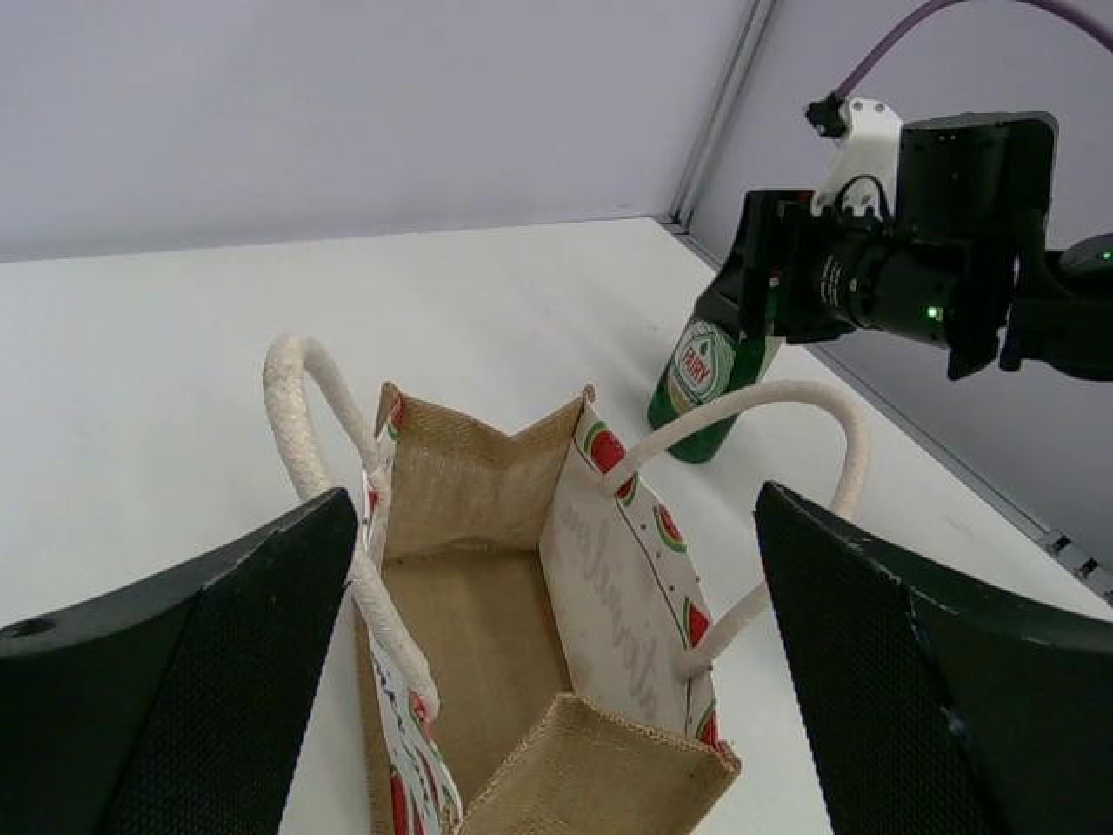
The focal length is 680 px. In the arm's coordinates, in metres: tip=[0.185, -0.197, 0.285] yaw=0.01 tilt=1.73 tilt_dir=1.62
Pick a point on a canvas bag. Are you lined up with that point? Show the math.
Canvas bag: at (574, 726)
Spot straight below the gripper: below the picture
Offset right in the picture ≈ 0.040 m
Offset up in the picture ≈ 0.019 m
Picture right, in the arm's axes = (cos(yaw), sin(yaw)) = (cos(0.01), sin(0.01)) = (1.000, 0.010)
Picture up, in the arm's axes = (-sin(yaw), cos(yaw)) = (-0.010, 1.000)
Move = offset right × picture right + offset up × picture up = 0.040 × (1.000, 0.010) + 0.019 × (-0.010, 1.000) = (0.040, 0.019) m
Target = tip + move = (0.185, -0.197) + (0.040, 0.019) = (0.225, -0.178) m
Length of the move = √(0.040² + 0.019²) = 0.044 m
Lined up (within 0.02 m)? 0.044 ≥ 0.02, so no
